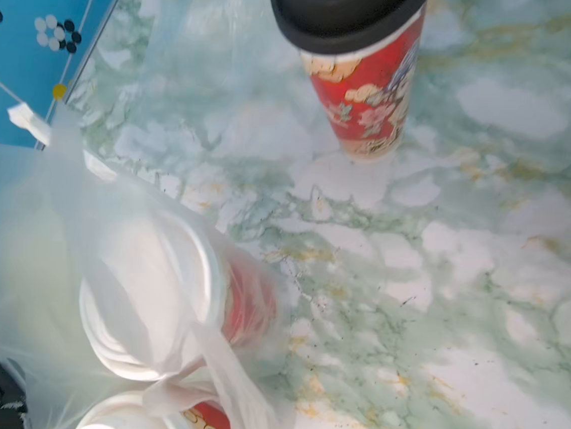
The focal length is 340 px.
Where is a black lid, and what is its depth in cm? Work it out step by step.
Location: (339, 7)
Edges: (273, 10), (417, 10)
Apparent size = 417 - 273 = 144 px
Actual size ≈ 7.4 cm
Depth = focal length × actual size / apparent size = 340 × 7.4 / 144 = 17.5 cm
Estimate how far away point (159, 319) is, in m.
0.17
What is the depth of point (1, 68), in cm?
48.2
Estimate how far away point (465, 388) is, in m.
0.26
